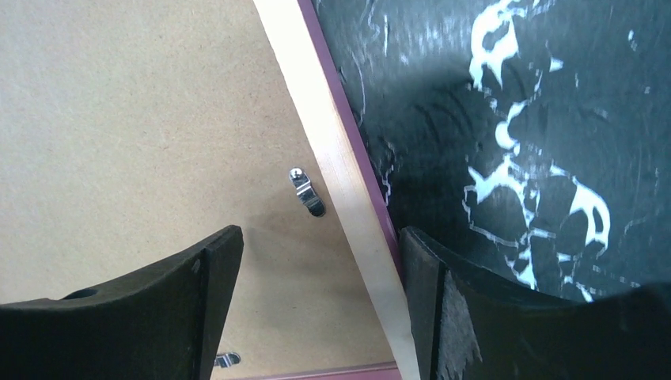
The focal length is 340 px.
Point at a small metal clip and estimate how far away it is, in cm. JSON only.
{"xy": [306, 193], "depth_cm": 15.4}
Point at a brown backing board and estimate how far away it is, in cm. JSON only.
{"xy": [154, 144], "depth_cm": 16.8}
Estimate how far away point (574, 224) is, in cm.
13.4
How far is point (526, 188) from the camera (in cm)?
13.4
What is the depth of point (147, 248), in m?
0.19
